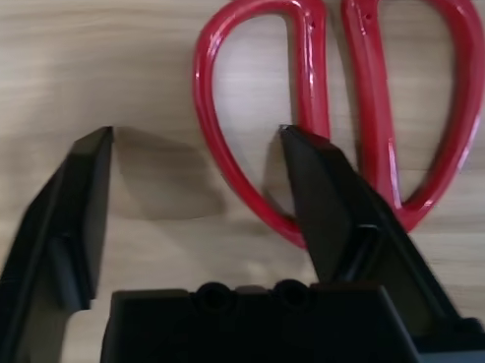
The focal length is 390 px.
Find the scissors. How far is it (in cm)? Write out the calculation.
Pixel: (298, 3)
Edges: (358, 103), (484, 88)
Apparent size = sqrt((484 - 358)^2 + (103 - 88)^2) = 127 px
Physical size: about 4.3 cm
Distance = focal length * physical size / apparent size = 390 * 4.3 / 127 = 13.2 cm
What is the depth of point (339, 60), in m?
0.143
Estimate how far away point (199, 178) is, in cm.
14.6
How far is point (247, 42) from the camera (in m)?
0.142
